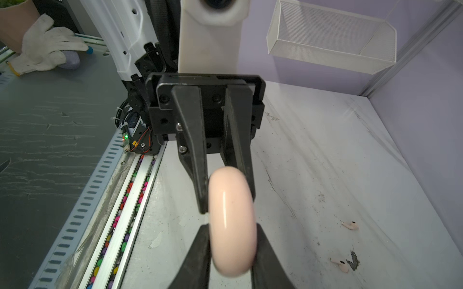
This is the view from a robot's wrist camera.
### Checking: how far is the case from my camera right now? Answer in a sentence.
From the viewpoint of this photo, the case is 7.1 cm away.

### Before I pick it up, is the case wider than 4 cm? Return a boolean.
false

